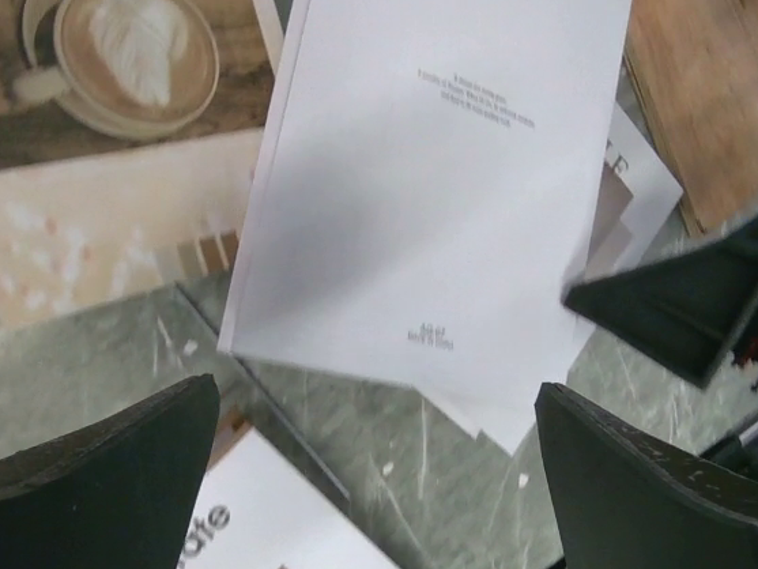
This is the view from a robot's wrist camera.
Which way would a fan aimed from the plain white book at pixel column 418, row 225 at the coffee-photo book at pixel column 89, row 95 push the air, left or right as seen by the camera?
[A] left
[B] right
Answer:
[A] left
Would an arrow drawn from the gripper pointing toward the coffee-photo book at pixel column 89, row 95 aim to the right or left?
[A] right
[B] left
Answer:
[B] left
